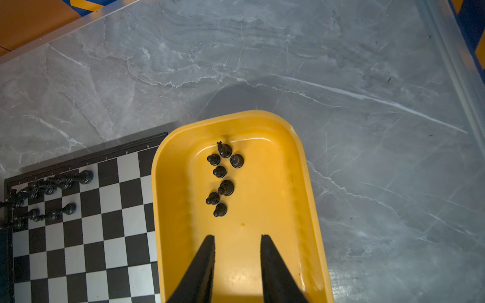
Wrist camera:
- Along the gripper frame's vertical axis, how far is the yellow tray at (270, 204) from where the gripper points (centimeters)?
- Down 7.4 cm
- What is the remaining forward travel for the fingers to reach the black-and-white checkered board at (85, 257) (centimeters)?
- 9.3 cm
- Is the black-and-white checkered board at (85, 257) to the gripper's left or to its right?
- Left
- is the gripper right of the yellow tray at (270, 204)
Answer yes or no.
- No
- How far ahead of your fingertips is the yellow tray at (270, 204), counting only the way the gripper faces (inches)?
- 4.0 in
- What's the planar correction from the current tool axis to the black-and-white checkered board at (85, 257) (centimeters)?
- Left 21.8 cm, then down 15.8 cm
